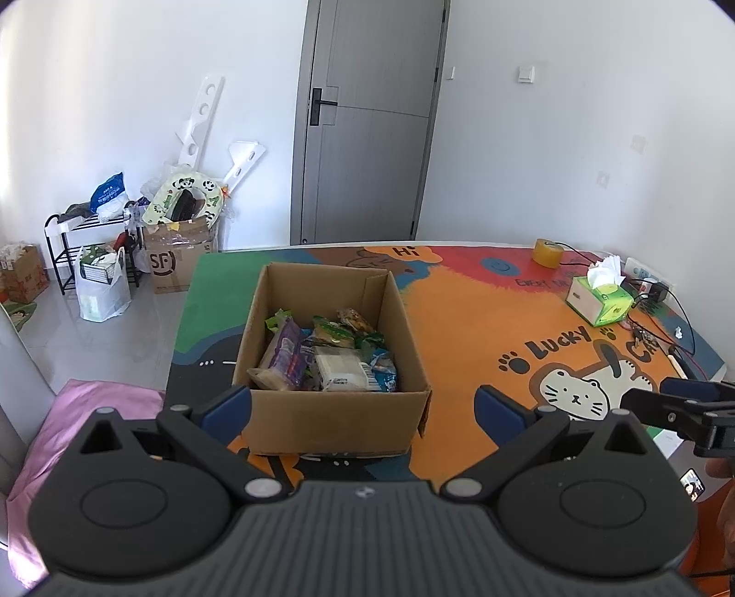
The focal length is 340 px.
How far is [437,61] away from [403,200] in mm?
989

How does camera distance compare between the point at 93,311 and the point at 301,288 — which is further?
the point at 93,311

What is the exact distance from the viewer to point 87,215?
145.1cm

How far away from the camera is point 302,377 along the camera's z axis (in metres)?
0.309

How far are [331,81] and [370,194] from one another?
0.776 m

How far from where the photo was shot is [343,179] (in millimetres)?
2002

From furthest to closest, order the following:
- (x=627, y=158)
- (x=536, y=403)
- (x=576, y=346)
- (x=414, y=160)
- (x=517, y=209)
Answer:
(x=414, y=160) > (x=517, y=209) > (x=627, y=158) > (x=576, y=346) > (x=536, y=403)

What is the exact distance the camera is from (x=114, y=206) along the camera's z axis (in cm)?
148.8

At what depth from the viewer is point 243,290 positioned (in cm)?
52.8

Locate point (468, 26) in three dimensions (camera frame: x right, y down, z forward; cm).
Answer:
(58.8, -159.0, 137.5)

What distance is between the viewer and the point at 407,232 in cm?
233.9

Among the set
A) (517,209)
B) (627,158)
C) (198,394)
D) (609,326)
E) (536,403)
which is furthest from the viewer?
(517,209)

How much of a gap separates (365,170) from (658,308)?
177.1 centimetres

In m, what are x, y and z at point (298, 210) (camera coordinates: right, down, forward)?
(-0.402, -0.596, 2.014)

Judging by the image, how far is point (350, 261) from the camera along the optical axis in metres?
0.657

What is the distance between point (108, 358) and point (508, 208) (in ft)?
6.439

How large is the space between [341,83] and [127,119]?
1253 mm

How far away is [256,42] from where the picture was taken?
1374mm

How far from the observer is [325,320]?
42.5cm

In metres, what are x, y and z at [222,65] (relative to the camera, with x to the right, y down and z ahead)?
(-0.768, -1.309, 1.390)

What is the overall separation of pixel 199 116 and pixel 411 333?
1.820 metres

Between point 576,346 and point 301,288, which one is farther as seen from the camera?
point 576,346

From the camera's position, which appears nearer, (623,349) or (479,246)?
(623,349)
